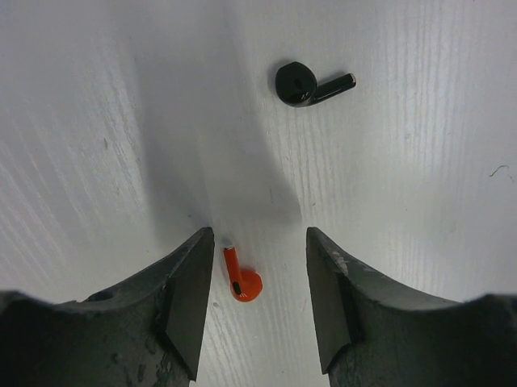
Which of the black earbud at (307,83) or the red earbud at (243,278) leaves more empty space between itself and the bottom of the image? The black earbud
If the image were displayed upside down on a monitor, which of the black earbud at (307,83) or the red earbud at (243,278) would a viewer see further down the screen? The black earbud
